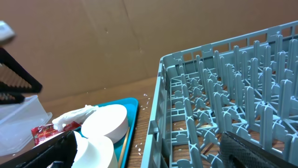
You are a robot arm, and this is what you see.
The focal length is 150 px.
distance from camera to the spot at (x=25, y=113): 0.502 metres
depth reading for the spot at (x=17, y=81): 0.217 metres
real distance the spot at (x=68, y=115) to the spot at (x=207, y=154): 0.385 metres
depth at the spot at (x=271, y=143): 0.216 metres
